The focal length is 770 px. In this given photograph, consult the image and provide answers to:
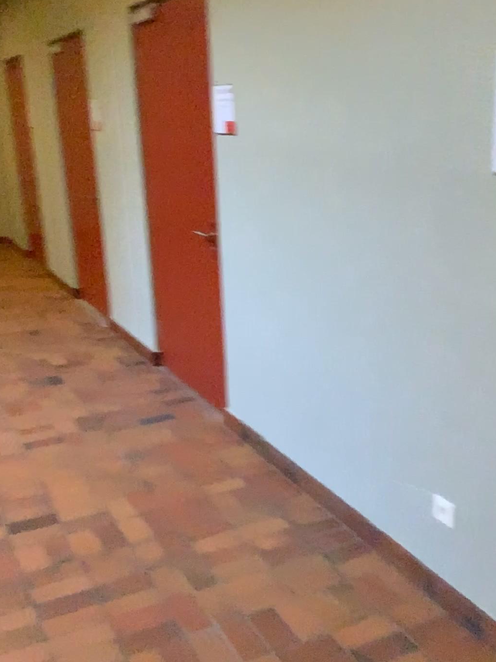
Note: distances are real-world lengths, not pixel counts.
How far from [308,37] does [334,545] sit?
1884 millimetres

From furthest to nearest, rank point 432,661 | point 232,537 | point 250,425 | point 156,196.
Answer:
point 156,196 → point 250,425 → point 232,537 → point 432,661

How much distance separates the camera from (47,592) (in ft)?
8.79

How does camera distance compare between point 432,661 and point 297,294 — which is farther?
point 297,294

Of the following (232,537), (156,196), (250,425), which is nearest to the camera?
(232,537)

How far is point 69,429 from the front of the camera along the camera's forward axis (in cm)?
408

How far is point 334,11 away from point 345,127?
1.27 ft

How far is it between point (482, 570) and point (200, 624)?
0.91 m

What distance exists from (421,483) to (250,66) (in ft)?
6.09

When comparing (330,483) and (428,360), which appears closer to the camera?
(428,360)

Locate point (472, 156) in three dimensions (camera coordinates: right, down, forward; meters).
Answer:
(0.62, -0.48, 2.12)

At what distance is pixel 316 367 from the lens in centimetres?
315

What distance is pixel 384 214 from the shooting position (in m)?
2.53

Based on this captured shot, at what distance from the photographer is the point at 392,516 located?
281cm

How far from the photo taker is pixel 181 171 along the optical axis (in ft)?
13.2

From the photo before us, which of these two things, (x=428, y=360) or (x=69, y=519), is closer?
(x=428, y=360)

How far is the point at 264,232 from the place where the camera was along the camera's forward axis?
11.1ft

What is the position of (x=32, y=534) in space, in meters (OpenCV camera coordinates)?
(-0.85, 0.80, 3.05)

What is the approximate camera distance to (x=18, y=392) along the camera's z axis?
465 cm

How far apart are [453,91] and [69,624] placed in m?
2.02

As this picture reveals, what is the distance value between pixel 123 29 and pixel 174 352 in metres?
1.92

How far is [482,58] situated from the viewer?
202 cm

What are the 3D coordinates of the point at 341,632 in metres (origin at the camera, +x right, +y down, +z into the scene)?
(0.29, 0.95, 2.42)
